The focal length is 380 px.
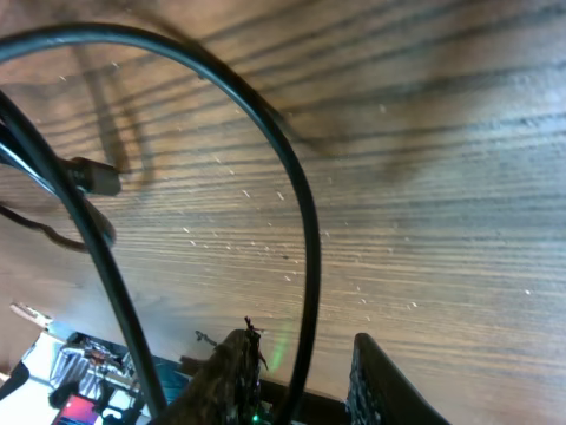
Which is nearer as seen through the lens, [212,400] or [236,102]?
[212,400]

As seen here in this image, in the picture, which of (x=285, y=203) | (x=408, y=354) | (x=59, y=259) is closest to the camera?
(x=285, y=203)

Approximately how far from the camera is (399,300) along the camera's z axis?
5.74 inches

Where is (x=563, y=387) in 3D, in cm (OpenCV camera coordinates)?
(12.0, 7.5, 15.4)

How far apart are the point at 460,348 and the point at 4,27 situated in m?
0.193

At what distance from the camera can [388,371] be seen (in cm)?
7.0

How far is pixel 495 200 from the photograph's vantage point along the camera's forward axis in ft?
0.283

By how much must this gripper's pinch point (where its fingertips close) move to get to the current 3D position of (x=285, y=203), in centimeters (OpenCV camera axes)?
(-0.5, -3.7, 2.6)

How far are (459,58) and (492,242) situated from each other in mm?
55

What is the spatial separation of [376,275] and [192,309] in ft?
0.579

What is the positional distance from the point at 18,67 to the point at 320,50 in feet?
0.312

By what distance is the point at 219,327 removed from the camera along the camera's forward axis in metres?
0.291

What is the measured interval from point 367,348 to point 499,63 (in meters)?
0.060

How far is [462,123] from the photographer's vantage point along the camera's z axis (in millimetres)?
73

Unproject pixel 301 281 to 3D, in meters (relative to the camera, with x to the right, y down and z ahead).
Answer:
(0.008, 0.030, 0.165)

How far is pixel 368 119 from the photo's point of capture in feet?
0.269

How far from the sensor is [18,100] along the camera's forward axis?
5.15 inches

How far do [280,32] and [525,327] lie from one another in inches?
4.91

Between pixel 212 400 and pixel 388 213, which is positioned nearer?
pixel 212 400

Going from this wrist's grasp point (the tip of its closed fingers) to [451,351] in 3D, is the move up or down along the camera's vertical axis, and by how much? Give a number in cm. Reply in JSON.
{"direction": "down", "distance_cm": 2.8}

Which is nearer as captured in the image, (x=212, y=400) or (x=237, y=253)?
(x=212, y=400)

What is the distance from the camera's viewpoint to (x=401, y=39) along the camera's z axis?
0.065m

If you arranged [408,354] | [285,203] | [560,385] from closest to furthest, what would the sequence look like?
[285,203], [560,385], [408,354]

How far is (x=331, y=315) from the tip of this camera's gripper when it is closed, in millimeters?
93

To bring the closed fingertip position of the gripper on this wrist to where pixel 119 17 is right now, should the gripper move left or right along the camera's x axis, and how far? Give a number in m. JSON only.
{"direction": "left", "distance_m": 0.042}

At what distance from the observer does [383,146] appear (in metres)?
0.087

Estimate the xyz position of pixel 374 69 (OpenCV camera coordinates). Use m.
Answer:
(0.018, -0.027, 0.072)
